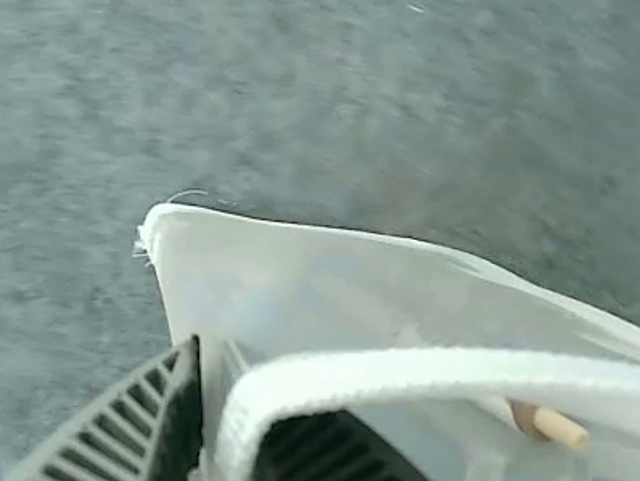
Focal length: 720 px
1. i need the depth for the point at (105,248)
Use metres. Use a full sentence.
The estimated depth of the point at (105,248) from the camera is 0.281 m.
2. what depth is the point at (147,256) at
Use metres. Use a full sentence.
The range from the camera to the point at (147,256) is 0.283 m.
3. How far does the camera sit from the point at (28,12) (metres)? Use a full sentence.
The camera sees the point at (28,12) at a depth of 0.285 m.
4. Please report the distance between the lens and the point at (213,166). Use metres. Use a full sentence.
The distance from the camera to the point at (213,166) is 0.291 m.
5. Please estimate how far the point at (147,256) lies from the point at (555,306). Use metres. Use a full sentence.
The real-world distance between the point at (147,256) and the point at (555,306) is approximately 0.165 m.
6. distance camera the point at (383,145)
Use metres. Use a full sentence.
The depth of the point at (383,145) is 0.303 m.
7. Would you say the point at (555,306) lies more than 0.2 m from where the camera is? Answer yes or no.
yes
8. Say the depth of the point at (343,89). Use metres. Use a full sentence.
The z-distance from the camera to the point at (343,89) is 0.303 m.
